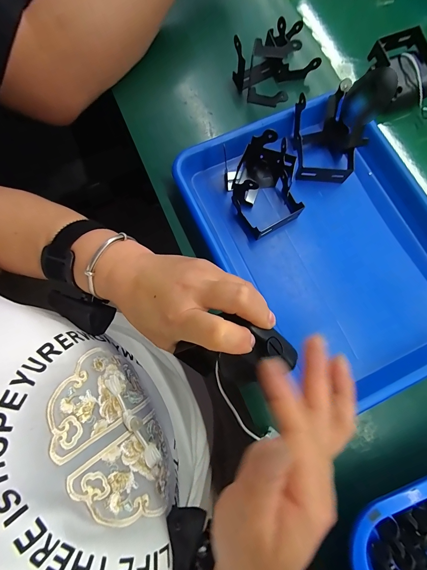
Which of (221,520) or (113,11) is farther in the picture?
(113,11)

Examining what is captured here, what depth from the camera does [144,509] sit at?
0.189 m

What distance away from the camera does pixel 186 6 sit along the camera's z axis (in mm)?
415

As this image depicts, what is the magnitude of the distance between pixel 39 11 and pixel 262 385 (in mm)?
418

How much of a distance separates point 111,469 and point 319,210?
0.330 m

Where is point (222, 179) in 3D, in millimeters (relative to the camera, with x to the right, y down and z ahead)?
(11, -128, 329)

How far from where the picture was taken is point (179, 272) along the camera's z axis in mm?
201

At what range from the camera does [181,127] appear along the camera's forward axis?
0.347 metres

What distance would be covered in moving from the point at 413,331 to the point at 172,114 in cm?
39.2

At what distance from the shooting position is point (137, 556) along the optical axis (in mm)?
179

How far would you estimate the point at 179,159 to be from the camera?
0.307 m

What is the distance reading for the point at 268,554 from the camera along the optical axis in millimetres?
130

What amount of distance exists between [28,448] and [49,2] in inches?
16.26

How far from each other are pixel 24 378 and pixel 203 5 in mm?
543

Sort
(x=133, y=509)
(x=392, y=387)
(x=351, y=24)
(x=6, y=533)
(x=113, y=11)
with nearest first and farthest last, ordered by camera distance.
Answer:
(x=6, y=533), (x=133, y=509), (x=392, y=387), (x=113, y=11), (x=351, y=24)

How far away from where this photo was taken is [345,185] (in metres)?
0.334

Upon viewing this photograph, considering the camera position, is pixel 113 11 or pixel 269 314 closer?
pixel 269 314

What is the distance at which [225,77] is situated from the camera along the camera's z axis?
377 mm

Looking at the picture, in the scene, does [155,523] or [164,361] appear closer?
[155,523]

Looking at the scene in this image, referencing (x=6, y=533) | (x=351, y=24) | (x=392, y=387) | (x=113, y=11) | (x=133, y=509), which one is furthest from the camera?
(x=351, y=24)

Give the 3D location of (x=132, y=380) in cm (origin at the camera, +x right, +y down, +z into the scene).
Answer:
(-7.6, 8.9, 25.3)

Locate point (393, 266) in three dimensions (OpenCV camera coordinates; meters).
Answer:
(0.216, -0.022, 0.325)

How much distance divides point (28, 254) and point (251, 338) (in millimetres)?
213
